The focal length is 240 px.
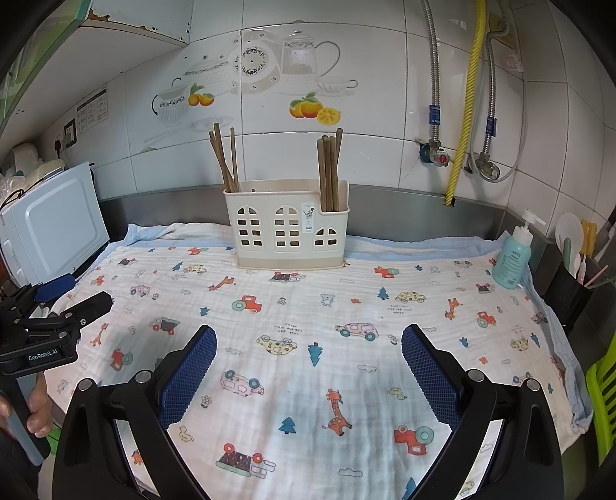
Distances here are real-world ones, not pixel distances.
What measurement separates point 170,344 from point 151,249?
0.297 meters

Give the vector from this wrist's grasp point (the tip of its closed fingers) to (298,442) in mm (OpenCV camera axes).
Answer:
(-9, 136, 49)

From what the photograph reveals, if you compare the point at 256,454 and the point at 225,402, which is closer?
the point at 256,454

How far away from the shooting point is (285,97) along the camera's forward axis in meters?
0.382

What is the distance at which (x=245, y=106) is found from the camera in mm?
393

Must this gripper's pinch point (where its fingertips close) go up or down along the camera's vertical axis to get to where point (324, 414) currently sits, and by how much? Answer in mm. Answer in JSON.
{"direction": "down", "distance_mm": 118}

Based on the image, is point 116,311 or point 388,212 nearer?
point 116,311

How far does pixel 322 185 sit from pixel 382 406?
0.280m

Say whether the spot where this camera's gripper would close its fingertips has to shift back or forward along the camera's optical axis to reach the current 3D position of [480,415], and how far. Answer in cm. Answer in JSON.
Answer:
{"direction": "back", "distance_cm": 8.5}

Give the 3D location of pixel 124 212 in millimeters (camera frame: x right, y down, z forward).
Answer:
(-516, -139, 514)

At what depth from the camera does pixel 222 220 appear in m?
0.509

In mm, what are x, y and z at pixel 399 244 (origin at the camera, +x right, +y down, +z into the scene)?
(201, -38, 489)

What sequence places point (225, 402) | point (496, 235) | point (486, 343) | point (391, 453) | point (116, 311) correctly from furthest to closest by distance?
point (496, 235) → point (116, 311) → point (486, 343) → point (225, 402) → point (391, 453)

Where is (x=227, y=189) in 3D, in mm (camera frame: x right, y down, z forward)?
(-126, -115, 349)

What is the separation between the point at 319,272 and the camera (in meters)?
0.403

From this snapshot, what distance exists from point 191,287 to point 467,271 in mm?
520

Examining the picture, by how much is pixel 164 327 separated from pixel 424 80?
25.20 inches

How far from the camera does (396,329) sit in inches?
11.66

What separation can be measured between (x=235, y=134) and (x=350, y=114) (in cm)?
23.7

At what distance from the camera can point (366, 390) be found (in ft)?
0.741

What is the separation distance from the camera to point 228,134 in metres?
0.428

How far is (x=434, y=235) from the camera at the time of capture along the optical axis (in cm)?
49.0

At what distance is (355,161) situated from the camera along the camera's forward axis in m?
0.446

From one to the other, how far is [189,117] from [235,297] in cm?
40.2

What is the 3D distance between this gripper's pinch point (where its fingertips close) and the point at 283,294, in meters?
0.230

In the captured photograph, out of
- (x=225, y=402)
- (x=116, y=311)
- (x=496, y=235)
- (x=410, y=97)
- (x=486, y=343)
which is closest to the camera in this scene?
(x=225, y=402)
